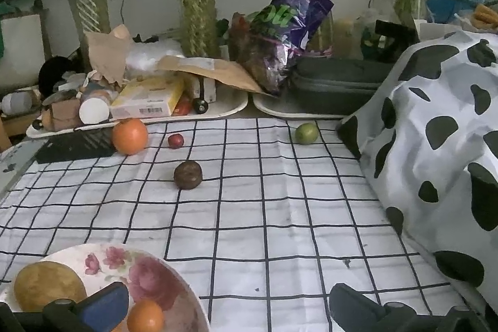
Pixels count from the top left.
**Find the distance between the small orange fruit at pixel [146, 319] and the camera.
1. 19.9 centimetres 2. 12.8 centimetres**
1

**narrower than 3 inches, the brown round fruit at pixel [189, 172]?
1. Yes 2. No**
1

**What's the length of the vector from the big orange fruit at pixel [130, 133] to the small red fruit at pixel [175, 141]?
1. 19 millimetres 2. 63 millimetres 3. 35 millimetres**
2

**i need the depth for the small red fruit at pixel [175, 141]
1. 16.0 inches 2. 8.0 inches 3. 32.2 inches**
1

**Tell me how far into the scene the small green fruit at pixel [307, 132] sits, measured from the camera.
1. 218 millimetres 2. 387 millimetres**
2

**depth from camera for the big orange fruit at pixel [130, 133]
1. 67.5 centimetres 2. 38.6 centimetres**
2

